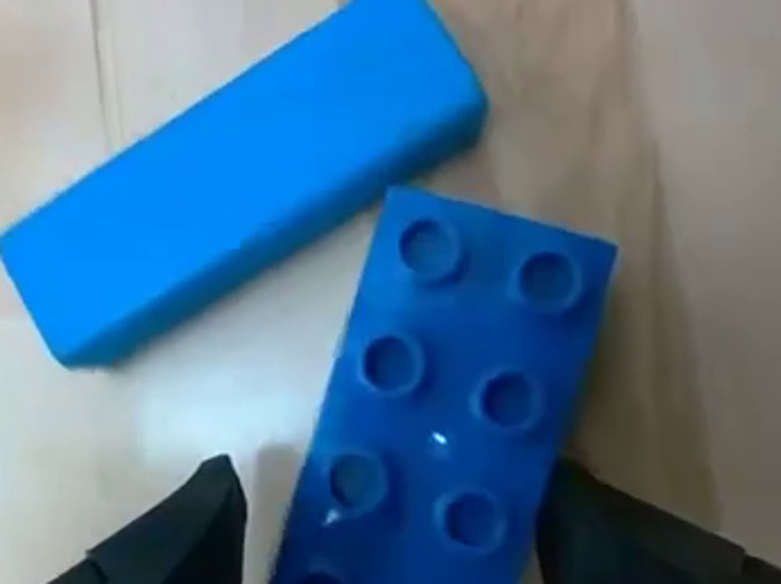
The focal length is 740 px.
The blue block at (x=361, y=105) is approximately 2.6 centimeters in width.
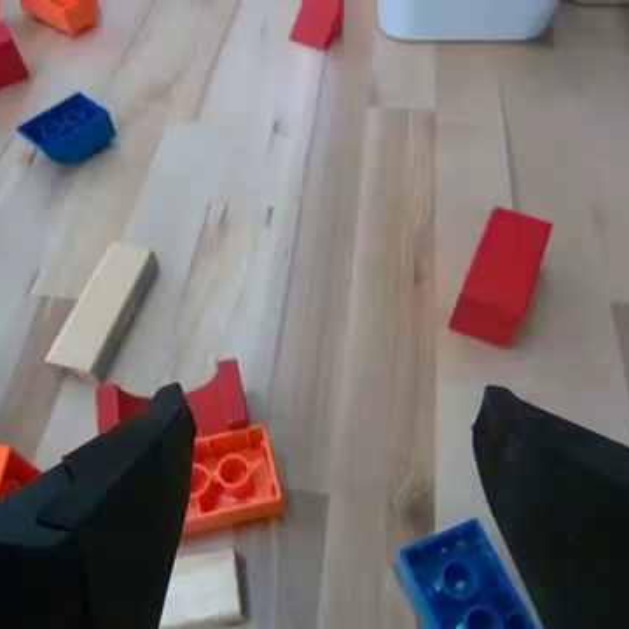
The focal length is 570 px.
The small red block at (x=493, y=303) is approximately 2.9 centimeters in width.
